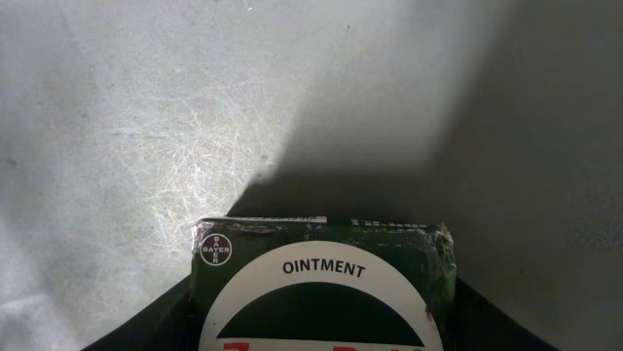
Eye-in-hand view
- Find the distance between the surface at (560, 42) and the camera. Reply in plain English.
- 8.3 centimetres, roughly.
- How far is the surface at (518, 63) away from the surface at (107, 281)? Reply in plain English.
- Looks like 14.0 centimetres.
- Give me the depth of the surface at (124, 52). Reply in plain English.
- Its depth is about 8.5 centimetres.
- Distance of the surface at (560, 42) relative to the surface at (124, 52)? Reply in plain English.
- They're about 11.7 centimetres apart.
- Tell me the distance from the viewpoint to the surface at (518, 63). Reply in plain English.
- 8.4 centimetres, roughly.
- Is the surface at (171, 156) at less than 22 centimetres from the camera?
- Yes
